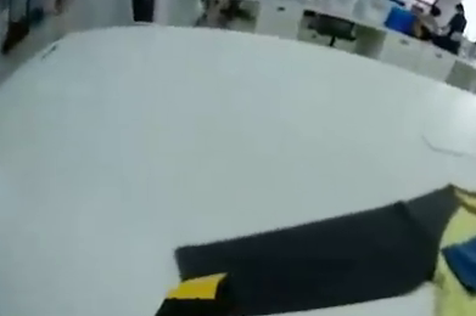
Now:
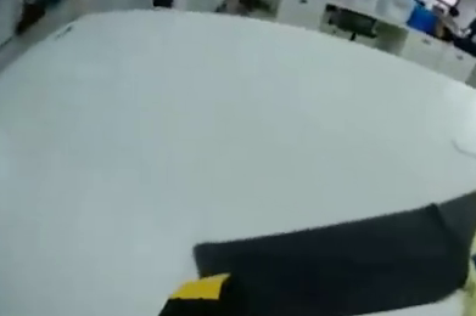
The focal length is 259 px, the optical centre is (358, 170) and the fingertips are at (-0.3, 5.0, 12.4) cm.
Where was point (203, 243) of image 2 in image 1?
[183, 246]
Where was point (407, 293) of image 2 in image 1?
[376, 286]
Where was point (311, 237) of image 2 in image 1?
[283, 237]
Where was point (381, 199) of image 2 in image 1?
[350, 199]
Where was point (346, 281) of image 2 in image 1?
[316, 276]
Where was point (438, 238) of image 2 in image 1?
[406, 234]
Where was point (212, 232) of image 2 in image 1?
[192, 236]
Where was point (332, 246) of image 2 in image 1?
[303, 244]
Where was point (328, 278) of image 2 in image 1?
[299, 275]
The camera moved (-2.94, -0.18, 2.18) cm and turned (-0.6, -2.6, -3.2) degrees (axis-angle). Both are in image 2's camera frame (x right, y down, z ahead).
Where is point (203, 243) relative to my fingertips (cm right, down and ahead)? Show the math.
Same point in image 1: (183, 246)
Lens distortion: too large to triangulate
Depth ≈ 21.9 cm
Right of the camera ≈ -15.7 cm
Down from the camera ≈ 7.4 cm
From the fingertips = (right, down, depth) − fingertips = (-15.7, 7.4, 21.9) − (-0.3, 5.0, 12.4) = (-15.4, 2.4, 9.5) cm
Between the fingers? no
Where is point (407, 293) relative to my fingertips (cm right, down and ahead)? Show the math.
Same point in image 1: (376, 286)
Lens distortion: too large to triangulate
Depth ≈ 26.3 cm
Right of the camera ≈ 5.5 cm
Down from the camera ≈ 13.9 cm
From the fingertips = (right, down, depth) − fingertips = (5.5, 13.9, 26.3) − (-0.3, 5.0, 12.4) = (5.8, 8.9, 13.9) cm
Between the fingers? no
